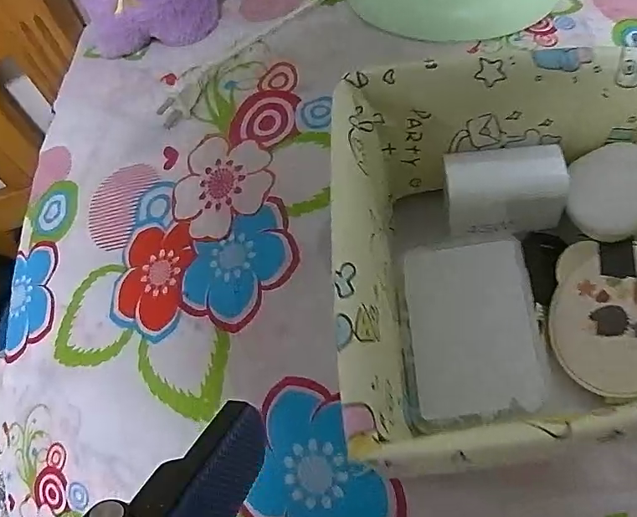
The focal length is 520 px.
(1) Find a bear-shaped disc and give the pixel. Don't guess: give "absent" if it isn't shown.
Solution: (x=626, y=328)
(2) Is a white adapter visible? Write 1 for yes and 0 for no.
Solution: 1
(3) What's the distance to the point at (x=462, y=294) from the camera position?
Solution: 21.2 cm
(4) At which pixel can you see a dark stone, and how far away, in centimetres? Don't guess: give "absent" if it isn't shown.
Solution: absent
